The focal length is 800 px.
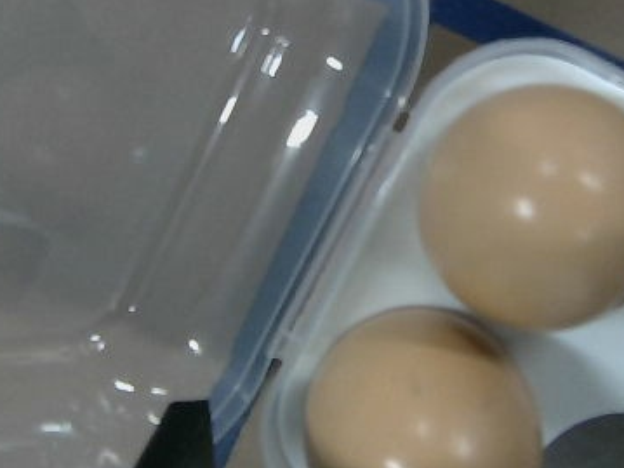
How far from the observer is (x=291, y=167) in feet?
0.60

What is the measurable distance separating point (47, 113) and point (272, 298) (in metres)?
0.07

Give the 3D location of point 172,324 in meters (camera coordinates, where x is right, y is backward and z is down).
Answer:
(-0.033, -0.195, 0.021)

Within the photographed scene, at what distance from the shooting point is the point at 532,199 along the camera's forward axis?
0.12m

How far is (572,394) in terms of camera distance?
0.509 feet

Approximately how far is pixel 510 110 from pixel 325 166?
6.3cm

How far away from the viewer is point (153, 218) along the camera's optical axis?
19.0 cm

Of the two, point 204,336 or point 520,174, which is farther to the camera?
point 204,336

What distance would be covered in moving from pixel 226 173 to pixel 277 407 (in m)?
0.06

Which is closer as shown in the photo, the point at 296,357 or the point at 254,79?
the point at 296,357

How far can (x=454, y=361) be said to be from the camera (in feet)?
0.45

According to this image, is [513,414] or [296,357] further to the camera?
[296,357]

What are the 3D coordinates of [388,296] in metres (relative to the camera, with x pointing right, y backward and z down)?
(0.015, -0.154, 0.012)

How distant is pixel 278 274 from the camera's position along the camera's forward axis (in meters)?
0.19

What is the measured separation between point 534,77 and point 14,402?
0.15 meters

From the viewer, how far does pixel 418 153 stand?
144 millimetres

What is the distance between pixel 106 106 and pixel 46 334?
0.06 meters

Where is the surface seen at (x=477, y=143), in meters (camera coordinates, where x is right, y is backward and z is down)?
(0.027, -0.128, -0.015)

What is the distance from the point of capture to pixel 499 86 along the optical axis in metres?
0.14

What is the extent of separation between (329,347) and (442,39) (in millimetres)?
72

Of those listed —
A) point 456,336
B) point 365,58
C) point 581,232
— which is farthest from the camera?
point 365,58

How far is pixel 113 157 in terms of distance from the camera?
0.19 metres

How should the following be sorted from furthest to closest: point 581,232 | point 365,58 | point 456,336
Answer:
point 365,58, point 456,336, point 581,232
